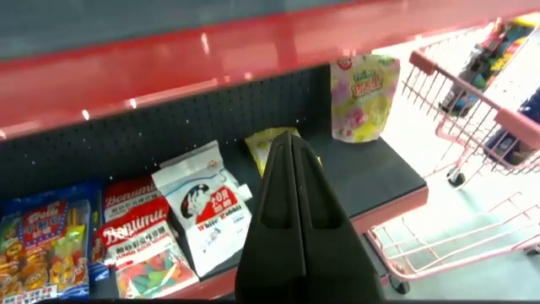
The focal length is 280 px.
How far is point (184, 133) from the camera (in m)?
0.610
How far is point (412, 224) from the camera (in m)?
1.056
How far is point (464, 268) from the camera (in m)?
1.000
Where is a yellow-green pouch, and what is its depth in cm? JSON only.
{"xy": [363, 93], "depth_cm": 63.3}
